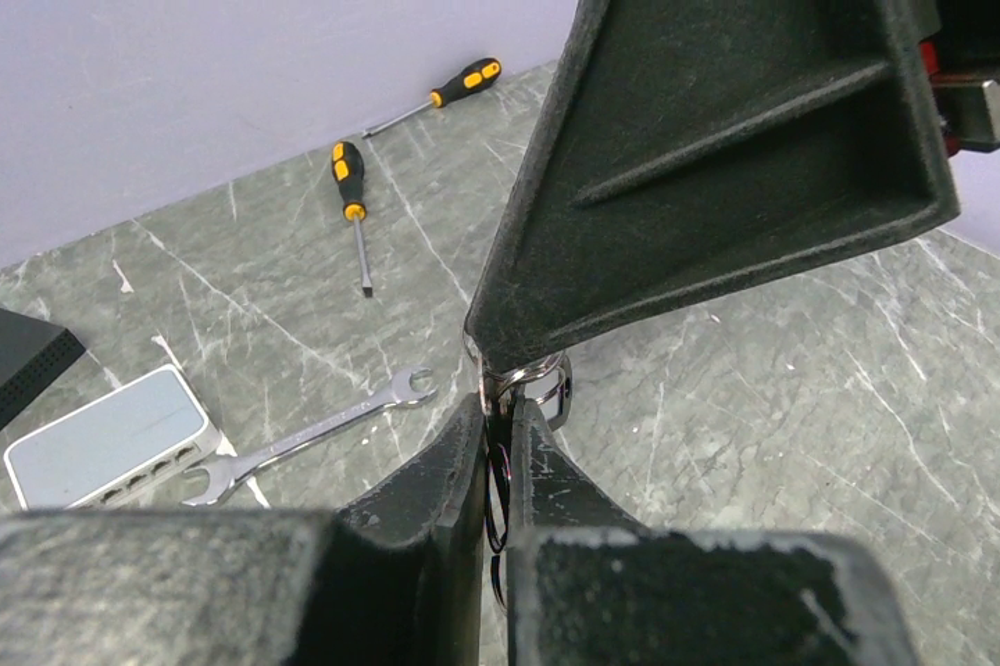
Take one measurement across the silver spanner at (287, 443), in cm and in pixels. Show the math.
Physical span ≈ 13.9 cm
Edges: (208, 483), (410, 383)
Span in pixels = √((410 - 208)² + (483 - 383)²) = 225 px
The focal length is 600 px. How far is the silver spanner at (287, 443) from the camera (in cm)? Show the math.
Depth = focal length · physical span / span in pixels = 600 · 13.9 / 225 = 37.1 cm
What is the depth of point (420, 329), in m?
0.46
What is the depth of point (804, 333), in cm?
46.8
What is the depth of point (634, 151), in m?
0.10
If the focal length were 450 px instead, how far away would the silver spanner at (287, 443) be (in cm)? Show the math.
Depth = focal length · physical span / span in pixels = 450 · 13.9 / 225 = 27.8 cm
